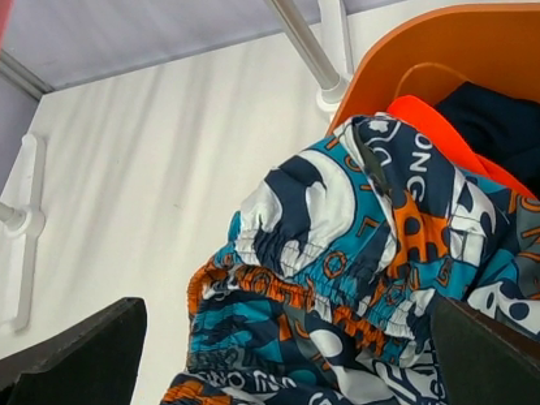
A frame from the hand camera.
Are the camera and point <354, 171> less than 7 inches apart?
No.
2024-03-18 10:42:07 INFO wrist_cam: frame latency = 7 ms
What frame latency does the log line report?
The log line reports a frame latency of 7 ms.
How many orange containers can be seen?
One
what depth is the point seen at <392, 315> at
Use inches.
Roughly 12.3 inches.
How far does point <276, 180> sit from point <243, 63>, in inches?
Roughly 18.7 inches.
how far between point <453, 145> and the point seen at <392, 315>
Use inches.
Roughly 5.3 inches.
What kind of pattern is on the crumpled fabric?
It has a busy print of letters and bold shapes in teal, navy, white and orange.
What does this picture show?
A bunched-up piece of colourful printed fabric hangs over the edge of an orange container on a white surface, with dark gripper fingers at the bottom of the view.
